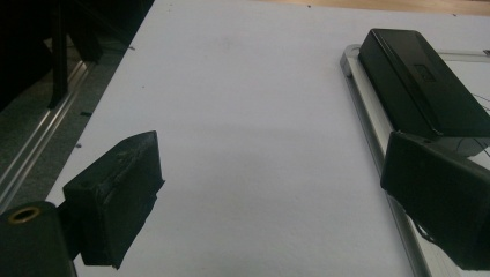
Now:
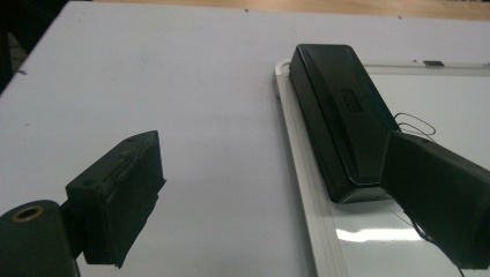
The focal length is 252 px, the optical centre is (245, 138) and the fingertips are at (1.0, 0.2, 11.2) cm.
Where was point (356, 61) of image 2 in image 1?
[426, 44]
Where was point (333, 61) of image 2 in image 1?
[404, 42]
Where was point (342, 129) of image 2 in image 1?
[421, 94]
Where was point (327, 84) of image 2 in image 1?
[401, 59]
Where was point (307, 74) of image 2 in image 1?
[382, 51]
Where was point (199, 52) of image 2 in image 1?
[273, 38]
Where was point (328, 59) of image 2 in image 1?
[400, 40]
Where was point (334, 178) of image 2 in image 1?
[415, 131]
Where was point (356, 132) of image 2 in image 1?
[434, 96]
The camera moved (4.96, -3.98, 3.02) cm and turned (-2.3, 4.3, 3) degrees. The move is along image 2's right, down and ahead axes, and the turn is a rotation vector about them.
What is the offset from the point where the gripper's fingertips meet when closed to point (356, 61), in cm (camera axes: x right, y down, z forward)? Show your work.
In image 1: (426, 44)
Lens distortion: small
Corrected for the turn = (426, 44) rotated by (2.3, -4.3, -3) degrees = (396, 29)
Disparity in x = 396 - 356 = 40 px
Pixels from centre = 396 - 245 = 151 px
Depth = (focal length * move right - pixels from centre * move ahead) / disparity = (252 * 4.96 - 151 * 3.02) / 40 = (1249.92 - 456.02) / 40 = 793.9 / 40 = 19.8 cm
Right of the camera = (x - centre x) * depth / focal length = (356 - 245) * 19.8 / 252 = 8.7 cm
Down from the camera = (y - centre y) * depth / focal length = (61 - 138) * 19.8 / 252 = -6.1 cm
From the fingertips = (right, down, depth) - fingertips = (8.7, -6.1, 19.8) - (1.0, 0.2, 11.2) = (7.7, -6.3, 8.6) cm
Between the fingers? no
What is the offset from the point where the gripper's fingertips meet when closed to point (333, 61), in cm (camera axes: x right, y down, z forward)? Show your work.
In image 1: (404, 42)
Lens distortion: small
Corrected for the turn = (404, 42) rotated by (2.3, -4.3, -3) degrees = (376, 27)
Disparity in x = 376 - 333 = 43 px
Pixels from centre = 376 - 245 = 131 px
Depth = (focal length * move right - pixels from centre * move ahead) / disparity = (252 * 4.96 - 131 * 3.02) / 43 = (1249.92 - 395.62) / 43 = 854.3 / 43 = 19.9 cm
Right of the camera = (x - centre x) * depth / focal length = (333 - 245) * 19.9 / 252 = 6.9 cm
Down from the camera = (y - centre y) * depth / focal length = (61 - 138) * 19.9 / 252 = -6.1 cm
From the fingertips = (right, down, depth) - fingertips = (6.9, -6.1, 19.9) - (1.0, 0.2, 11.2) = (5.9, -6.3, 8.7) cm
Between the fingers? no
